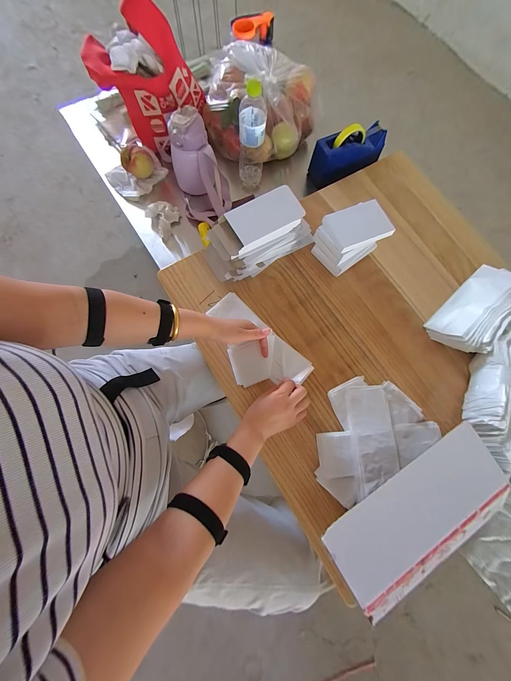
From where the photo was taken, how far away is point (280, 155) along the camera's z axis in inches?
29.74

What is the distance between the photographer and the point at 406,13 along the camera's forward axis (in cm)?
171.4

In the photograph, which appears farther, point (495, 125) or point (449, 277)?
point (495, 125)

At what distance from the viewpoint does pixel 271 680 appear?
0.785 m

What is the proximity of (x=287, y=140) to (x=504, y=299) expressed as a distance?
69.1cm

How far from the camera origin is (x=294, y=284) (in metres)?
0.602

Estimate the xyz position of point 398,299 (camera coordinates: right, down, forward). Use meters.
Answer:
(0.344, -0.100, 0.604)

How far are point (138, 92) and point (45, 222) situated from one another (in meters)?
0.961

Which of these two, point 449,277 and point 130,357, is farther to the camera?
point 449,277

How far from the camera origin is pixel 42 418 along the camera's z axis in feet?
0.649

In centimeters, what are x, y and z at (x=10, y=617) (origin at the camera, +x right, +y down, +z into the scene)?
(-14.2, 16.0, 14.5)

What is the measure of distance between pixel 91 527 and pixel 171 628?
1.081m

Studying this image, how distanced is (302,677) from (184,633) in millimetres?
399

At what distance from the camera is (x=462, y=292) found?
23.90 inches

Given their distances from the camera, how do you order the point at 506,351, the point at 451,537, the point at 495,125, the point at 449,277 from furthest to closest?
the point at 495,125 → the point at 449,277 → the point at 506,351 → the point at 451,537

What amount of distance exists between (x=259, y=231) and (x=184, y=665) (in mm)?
1324

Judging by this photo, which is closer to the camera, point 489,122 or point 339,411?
point 339,411

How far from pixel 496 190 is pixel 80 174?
224.8cm

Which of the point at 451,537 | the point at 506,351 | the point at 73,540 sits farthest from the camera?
the point at 506,351

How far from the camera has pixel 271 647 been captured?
31.93 inches

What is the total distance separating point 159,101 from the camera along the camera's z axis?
65.2 centimetres

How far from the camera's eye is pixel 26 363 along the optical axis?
20.6cm

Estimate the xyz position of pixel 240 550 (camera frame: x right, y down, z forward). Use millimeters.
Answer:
(-27, 367, 438)
